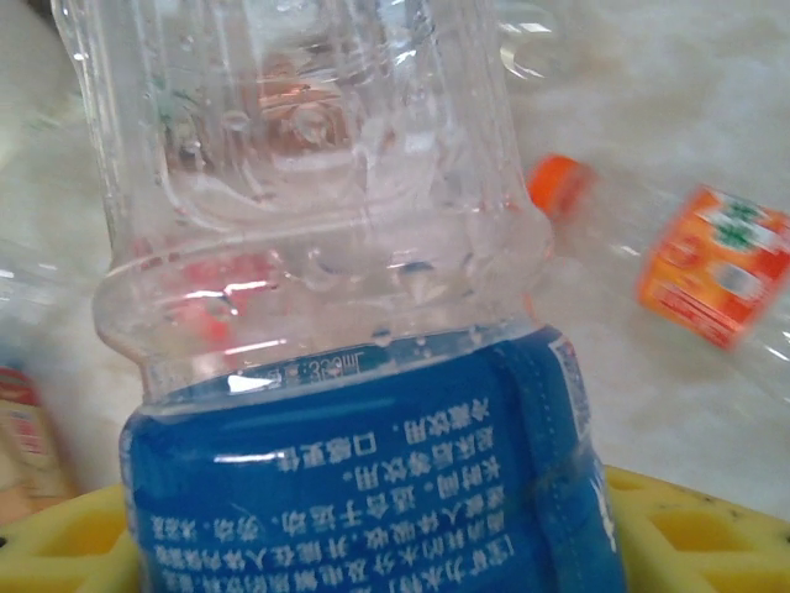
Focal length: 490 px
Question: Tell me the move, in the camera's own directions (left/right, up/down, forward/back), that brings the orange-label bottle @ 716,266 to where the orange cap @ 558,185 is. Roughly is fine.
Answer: Left: 0.04 metres, then up: 0.04 metres, then forward: 0.06 metres.

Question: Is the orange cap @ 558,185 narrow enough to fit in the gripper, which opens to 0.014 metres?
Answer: Nope.

